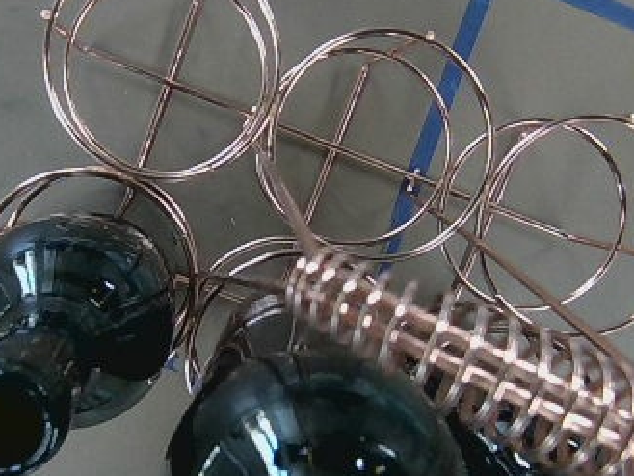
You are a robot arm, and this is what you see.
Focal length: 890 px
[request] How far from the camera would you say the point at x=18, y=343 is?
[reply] 214 mm
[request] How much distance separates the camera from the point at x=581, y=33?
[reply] 460 mm
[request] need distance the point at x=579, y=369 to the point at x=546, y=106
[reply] 343 mm
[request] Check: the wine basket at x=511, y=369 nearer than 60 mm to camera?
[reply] Nope
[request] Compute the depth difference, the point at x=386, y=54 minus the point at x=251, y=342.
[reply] 179 mm
